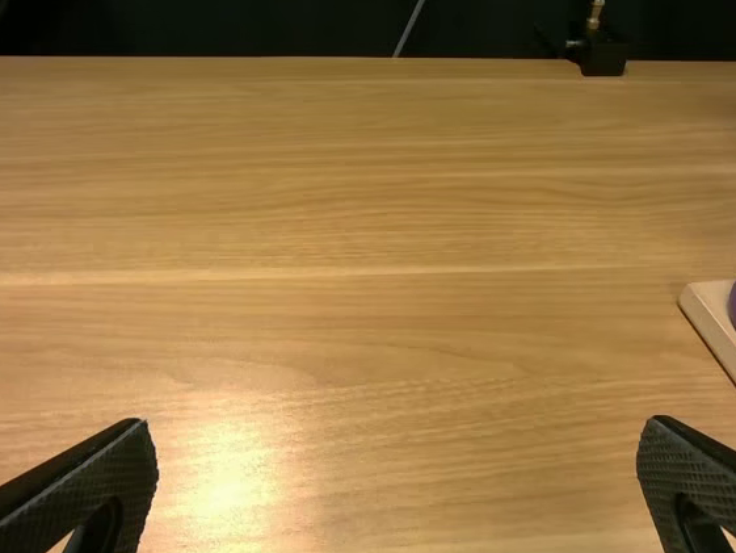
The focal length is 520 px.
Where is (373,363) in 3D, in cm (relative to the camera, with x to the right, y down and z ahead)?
(0.3, 4.4, 26.2)

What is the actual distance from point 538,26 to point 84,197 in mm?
512

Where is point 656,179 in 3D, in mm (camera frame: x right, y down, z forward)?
(227, -77, 391)

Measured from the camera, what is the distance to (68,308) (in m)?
0.291

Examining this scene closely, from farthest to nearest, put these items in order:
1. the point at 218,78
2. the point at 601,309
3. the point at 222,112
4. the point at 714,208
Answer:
1. the point at 218,78
2. the point at 222,112
3. the point at 714,208
4. the point at 601,309

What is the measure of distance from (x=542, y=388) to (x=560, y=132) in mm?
280

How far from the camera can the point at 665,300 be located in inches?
11.57

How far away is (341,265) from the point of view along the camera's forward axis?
0.317 meters

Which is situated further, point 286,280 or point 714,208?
point 714,208

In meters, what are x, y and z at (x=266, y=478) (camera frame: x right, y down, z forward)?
(-0.042, 0.085, 0.218)

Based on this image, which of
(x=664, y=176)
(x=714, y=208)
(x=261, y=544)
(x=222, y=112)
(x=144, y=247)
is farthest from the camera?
(x=222, y=112)

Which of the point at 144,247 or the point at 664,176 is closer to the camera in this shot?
the point at 144,247

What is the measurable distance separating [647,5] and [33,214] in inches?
25.38

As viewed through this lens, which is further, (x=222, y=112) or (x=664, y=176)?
(x=222, y=112)

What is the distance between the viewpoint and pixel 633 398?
245mm

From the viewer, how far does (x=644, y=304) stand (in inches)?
11.51

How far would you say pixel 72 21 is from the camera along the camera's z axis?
23.07 inches

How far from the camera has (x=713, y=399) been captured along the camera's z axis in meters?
0.244

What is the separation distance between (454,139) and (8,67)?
0.467 metres

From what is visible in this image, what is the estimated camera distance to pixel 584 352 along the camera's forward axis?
266 millimetres

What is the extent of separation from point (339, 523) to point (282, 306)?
0.408 ft

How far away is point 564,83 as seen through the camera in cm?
52.6

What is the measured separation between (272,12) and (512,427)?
1.738 ft
